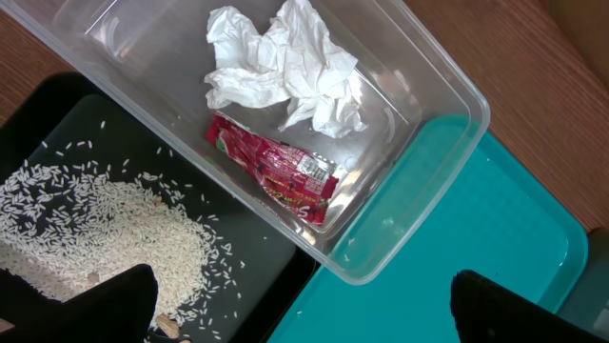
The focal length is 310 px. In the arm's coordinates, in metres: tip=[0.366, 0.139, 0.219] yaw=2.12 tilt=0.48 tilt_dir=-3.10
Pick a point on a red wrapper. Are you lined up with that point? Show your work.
Red wrapper: at (292, 172)
Spot straight below the gripper: (260, 211)
Gap right in the picture ≈ 0.040 m
Gap up in the picture ≈ 0.025 m
Picture right, in the arm's axes = (cos(yaw), sin(yaw)) = (cos(2.12), sin(2.12)) = (-0.522, 0.853)
Picture up, in the arm's axes = (-sin(yaw), cos(yaw)) = (-0.853, -0.522)
Move = gap right × picture right + gap up × picture up = 0.040 × (-0.522, 0.853) + 0.025 × (-0.853, -0.522) = (-0.042, 0.021) m
New position = tip + move = (0.366, 0.139) + (-0.042, 0.021) = (0.324, 0.160) m
Distance to move = √((-0.042)² + 0.021²) = 0.047 m
Lined up (within 0.02 m)? 0.047 ≥ 0.02, so no
